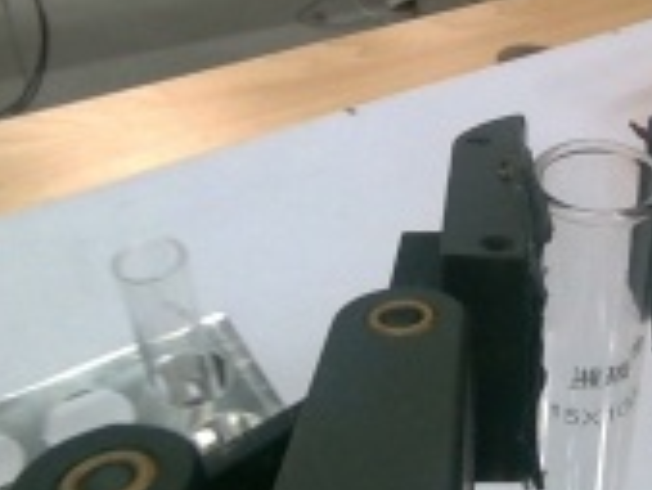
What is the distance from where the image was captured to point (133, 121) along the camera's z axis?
0.47 metres

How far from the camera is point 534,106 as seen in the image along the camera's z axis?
1.454ft

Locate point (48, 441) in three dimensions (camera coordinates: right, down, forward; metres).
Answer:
(-0.084, 0.061, 0.292)

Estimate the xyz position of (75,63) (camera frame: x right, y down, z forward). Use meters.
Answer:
(-0.488, -0.366, 1.781)

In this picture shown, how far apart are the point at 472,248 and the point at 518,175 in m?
0.02

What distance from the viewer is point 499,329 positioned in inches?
3.20

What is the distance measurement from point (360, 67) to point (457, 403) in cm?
46.4

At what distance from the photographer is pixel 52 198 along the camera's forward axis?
415 millimetres

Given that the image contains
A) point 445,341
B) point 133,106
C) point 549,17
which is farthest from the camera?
point 549,17

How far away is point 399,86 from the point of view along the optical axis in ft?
1.62

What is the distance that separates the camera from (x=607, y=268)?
8.9cm

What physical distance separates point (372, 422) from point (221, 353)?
260 millimetres

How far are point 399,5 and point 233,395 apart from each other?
1836mm

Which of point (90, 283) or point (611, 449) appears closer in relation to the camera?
point (611, 449)

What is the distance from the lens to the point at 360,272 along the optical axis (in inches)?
13.67

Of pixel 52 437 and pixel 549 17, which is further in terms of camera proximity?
pixel 549 17

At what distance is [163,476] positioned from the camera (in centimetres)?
6.3
